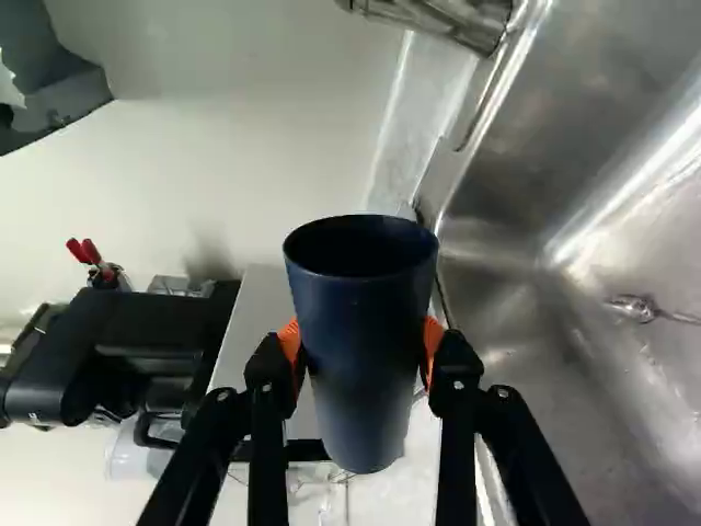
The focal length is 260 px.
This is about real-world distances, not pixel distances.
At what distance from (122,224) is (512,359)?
2.621 ft

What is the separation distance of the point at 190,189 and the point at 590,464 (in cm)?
72.6

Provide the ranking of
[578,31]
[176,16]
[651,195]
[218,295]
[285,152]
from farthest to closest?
[218,295] → [285,152] → [176,16] → [651,195] → [578,31]

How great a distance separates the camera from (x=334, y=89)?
41.1 cm

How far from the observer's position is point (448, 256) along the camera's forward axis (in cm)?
40.6

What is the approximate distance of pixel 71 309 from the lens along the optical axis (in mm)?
473

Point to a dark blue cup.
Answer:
(367,361)

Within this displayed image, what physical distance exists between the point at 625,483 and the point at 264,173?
653 mm

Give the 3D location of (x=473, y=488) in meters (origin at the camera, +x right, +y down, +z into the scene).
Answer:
(0.037, 0.070, 0.085)

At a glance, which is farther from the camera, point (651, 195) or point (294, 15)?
point (294, 15)

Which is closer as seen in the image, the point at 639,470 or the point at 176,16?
the point at 639,470

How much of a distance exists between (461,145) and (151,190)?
1.913ft

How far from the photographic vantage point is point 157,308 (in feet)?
1.690

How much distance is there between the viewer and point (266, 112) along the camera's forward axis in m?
0.430

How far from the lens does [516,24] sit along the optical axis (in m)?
0.256

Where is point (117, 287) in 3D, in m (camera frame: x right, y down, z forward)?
(-0.524, 0.029, 0.559)

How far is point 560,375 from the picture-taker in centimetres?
30.5

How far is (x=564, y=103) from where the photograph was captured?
290 millimetres
